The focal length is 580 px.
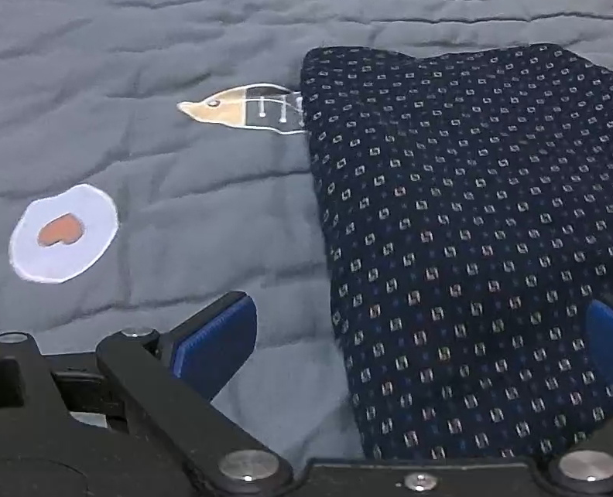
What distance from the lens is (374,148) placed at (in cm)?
30.9

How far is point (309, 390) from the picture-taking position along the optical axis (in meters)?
0.28

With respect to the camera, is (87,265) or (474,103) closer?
(87,265)

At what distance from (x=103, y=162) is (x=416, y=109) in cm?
20.3

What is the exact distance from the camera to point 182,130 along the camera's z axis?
0.38m

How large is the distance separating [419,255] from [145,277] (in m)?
0.15

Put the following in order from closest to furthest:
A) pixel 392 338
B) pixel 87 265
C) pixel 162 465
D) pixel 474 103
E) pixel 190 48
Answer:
1. pixel 162 465
2. pixel 392 338
3. pixel 87 265
4. pixel 474 103
5. pixel 190 48

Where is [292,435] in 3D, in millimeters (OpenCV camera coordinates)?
(-9, 89, 267)

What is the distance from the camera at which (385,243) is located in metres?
0.28

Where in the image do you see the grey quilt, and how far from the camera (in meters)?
(96, 83), 0.401 meters

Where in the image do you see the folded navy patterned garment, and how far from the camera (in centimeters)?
(506, 237), 27.4 centimeters

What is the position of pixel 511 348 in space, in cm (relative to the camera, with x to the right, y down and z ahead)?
(9.3, 4.8, 25.7)

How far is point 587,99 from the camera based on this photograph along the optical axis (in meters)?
0.35

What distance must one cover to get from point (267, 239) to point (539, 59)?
0.23 metres

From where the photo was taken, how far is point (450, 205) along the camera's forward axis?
28.5 centimetres

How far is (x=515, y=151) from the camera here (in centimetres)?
31.6

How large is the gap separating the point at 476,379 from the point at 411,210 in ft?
0.29

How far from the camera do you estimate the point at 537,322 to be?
259 mm

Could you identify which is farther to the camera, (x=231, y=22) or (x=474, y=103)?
(x=231, y=22)
